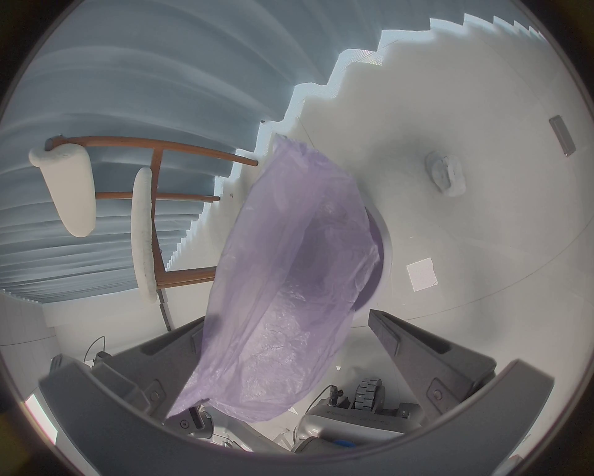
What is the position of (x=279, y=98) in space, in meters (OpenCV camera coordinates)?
(-0.060, -0.488, 0.452)

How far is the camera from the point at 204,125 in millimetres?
425

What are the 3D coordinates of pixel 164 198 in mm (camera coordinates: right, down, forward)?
(-618, -187, 608)

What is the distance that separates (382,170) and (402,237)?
0.184 metres

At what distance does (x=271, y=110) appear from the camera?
458mm

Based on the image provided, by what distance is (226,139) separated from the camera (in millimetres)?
513

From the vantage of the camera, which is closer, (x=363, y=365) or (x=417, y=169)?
(x=417, y=169)

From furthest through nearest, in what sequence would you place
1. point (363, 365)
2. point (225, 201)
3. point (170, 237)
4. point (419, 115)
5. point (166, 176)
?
1. point (170, 237)
2. point (225, 201)
3. point (166, 176)
4. point (363, 365)
5. point (419, 115)

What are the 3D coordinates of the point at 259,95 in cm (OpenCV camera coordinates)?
(-11.7, -44.8, 39.4)

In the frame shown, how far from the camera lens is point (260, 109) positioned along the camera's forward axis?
44.0cm

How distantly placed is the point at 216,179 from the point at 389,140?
0.820 meters

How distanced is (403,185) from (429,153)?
0.110 m

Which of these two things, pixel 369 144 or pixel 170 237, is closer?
pixel 369 144

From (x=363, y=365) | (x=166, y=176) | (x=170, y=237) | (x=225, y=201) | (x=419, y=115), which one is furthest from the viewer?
(x=170, y=237)

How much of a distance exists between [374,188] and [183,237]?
1.391 metres

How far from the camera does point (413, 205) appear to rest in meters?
0.342

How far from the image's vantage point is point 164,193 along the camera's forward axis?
23.68 inches

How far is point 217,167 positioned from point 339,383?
1047 mm

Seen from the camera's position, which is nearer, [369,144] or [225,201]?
[369,144]

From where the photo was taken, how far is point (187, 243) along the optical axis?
1197 mm

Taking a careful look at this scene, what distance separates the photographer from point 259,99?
0.404 m

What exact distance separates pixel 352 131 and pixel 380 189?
0.202m

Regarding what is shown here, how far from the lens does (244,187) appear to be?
0.730 metres
